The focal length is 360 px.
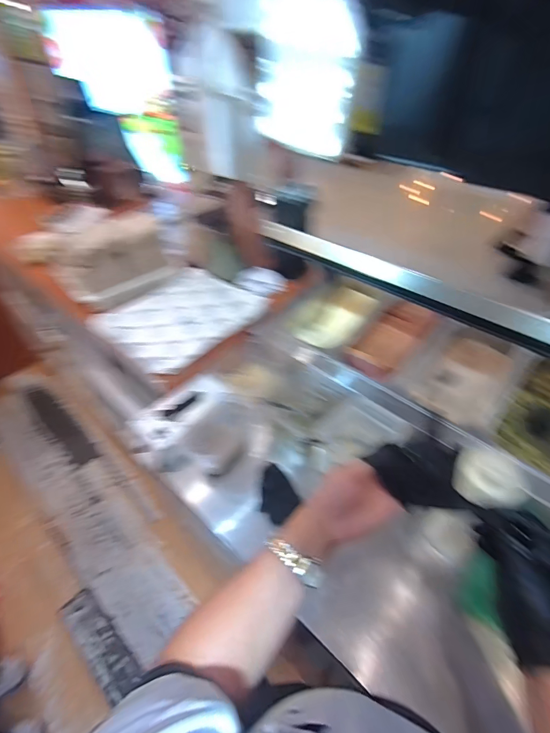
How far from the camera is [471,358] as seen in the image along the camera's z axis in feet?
3.039

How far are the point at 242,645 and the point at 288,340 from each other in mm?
715

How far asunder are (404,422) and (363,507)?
367 mm

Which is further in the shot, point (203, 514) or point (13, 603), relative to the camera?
point (13, 603)

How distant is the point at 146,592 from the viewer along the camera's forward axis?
1.368m

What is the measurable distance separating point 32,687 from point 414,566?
1.324 metres

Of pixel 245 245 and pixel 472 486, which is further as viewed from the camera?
pixel 245 245

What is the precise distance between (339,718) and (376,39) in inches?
35.05

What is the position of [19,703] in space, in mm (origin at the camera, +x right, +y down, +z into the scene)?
(-794, 1045, 1122)

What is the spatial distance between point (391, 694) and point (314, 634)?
129 mm

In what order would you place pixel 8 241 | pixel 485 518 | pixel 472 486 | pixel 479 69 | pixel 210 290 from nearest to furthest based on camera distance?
1. pixel 485 518
2. pixel 472 486
3. pixel 479 69
4. pixel 210 290
5. pixel 8 241

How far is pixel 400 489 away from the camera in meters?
0.426

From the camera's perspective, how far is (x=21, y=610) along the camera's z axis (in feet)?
4.361

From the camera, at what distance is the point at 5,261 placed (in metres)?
1.968

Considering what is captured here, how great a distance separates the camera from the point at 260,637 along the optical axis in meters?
0.360

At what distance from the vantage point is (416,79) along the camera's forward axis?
0.632 m

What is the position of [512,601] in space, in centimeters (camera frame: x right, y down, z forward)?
(23.6, 23.4, 35.9)

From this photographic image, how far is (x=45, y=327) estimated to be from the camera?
1.615 metres

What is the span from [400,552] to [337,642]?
182 mm

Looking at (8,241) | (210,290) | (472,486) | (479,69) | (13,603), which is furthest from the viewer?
(8,241)

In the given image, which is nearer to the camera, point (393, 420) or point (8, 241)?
point (393, 420)

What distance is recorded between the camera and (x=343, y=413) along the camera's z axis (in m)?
0.823

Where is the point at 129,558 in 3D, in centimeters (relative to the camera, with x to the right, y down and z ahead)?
(-57.9, 76.4, 143.9)
